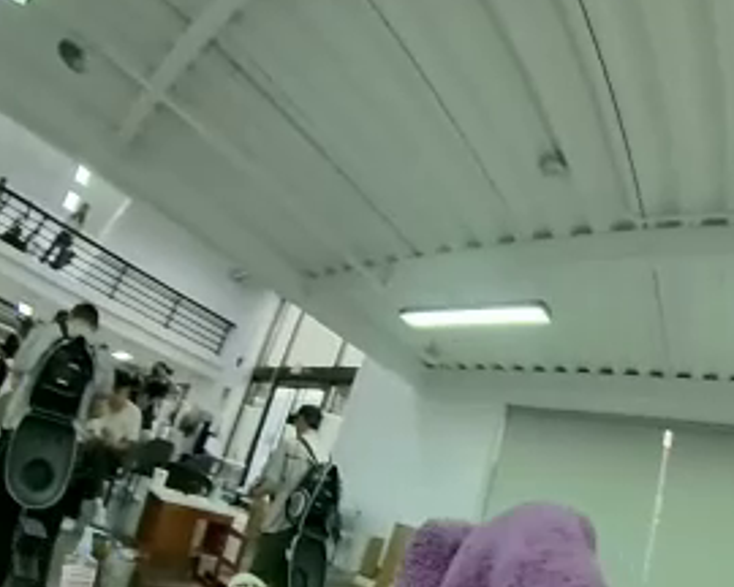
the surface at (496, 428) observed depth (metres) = 3.94
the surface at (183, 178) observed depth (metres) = 3.09
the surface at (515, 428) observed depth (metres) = 3.94
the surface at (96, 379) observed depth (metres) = 2.06
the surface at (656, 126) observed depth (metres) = 1.51
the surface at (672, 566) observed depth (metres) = 2.24
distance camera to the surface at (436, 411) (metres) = 4.49
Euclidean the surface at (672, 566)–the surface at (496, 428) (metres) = 2.20
